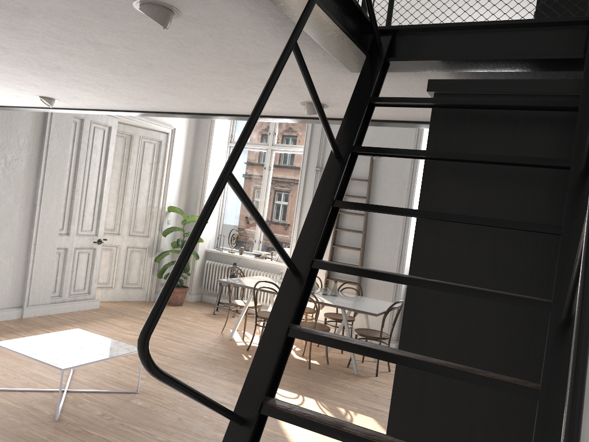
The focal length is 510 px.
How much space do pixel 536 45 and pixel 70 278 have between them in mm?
6701

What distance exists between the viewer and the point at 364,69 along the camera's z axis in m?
2.09

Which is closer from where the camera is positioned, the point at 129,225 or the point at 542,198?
the point at 542,198

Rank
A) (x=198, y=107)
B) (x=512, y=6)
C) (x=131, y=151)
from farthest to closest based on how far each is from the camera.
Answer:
(x=131, y=151)
(x=512, y=6)
(x=198, y=107)

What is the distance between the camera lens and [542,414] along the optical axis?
126 centimetres

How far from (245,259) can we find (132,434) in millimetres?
5178

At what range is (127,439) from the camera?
3665 mm

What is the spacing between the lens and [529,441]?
1847 mm

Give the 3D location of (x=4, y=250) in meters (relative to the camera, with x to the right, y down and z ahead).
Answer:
(-3.50, 0.30, 6.16)

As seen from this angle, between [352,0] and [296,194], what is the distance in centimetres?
680

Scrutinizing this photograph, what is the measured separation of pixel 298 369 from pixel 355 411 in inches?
47.8

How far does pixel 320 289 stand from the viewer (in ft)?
23.4

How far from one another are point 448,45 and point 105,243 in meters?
6.96

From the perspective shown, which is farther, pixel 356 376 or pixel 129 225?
pixel 129 225

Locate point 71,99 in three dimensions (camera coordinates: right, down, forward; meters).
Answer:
(-1.85, -1.05, 4.24)

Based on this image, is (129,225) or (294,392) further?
(129,225)

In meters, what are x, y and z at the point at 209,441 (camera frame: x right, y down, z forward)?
(-0.64, 1.61, 3.81)

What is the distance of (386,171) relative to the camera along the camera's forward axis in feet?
24.5

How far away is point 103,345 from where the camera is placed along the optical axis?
4.51m

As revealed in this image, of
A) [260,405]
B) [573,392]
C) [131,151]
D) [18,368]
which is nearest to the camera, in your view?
[573,392]

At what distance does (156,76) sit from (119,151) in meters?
5.31

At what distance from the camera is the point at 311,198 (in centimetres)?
801

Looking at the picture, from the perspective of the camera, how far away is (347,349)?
1525 mm
